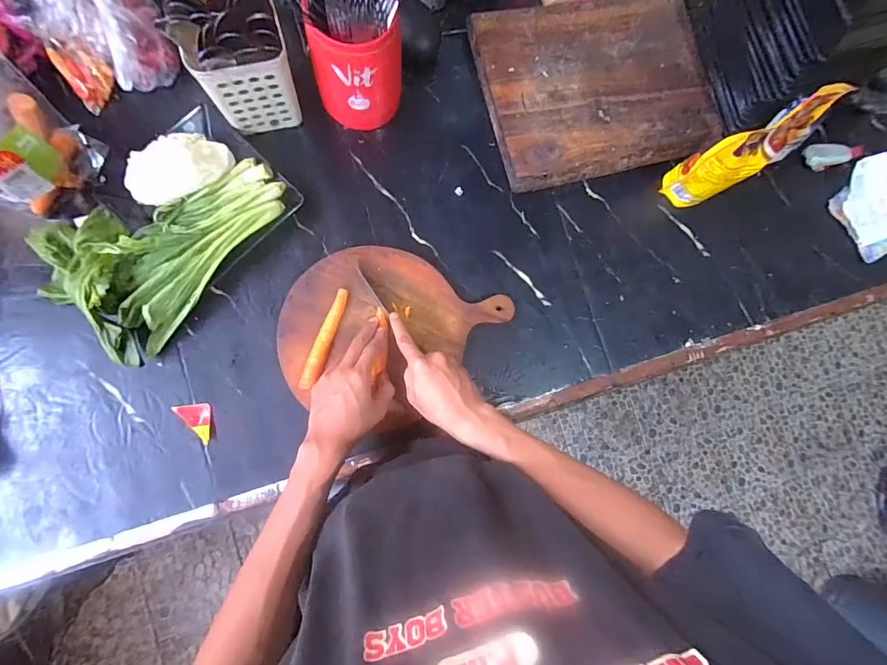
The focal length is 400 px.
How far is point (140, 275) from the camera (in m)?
0.483
